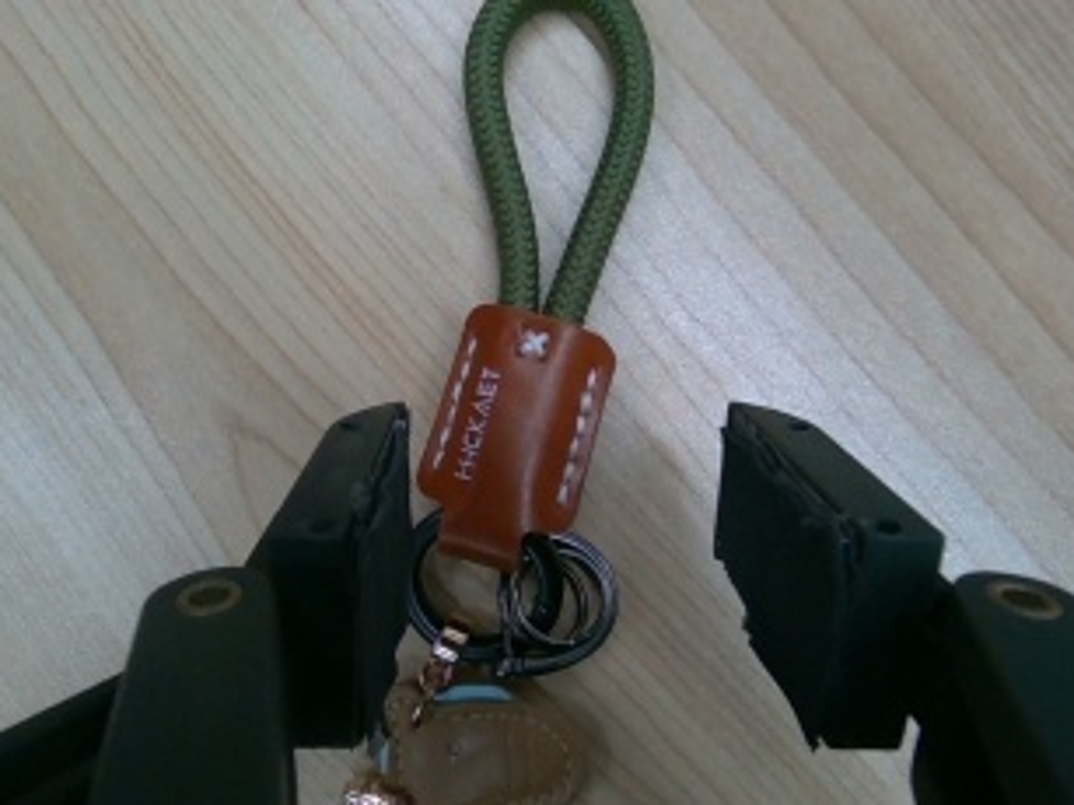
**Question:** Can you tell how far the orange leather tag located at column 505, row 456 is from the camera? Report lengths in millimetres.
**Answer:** 117 mm.

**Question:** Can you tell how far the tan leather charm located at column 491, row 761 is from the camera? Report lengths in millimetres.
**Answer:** 124 mm.

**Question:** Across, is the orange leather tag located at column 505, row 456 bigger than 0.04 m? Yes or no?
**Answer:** No.

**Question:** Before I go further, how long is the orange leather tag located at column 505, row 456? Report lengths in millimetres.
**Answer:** 40 mm.

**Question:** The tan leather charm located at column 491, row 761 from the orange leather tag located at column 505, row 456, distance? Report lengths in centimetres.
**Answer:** 5.1 cm.

